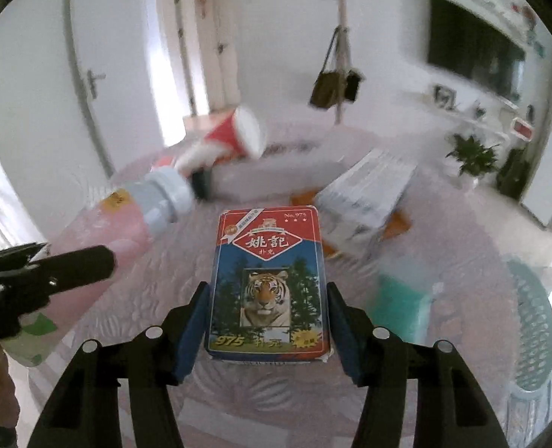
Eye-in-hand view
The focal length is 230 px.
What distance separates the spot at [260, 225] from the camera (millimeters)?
131
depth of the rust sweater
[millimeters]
Not in frame.
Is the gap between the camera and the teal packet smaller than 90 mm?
No.
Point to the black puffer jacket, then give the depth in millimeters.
No black puffer jacket in this image.
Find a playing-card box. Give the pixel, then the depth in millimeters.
[267, 281], 110 mm
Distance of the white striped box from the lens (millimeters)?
186
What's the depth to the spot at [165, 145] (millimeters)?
1896
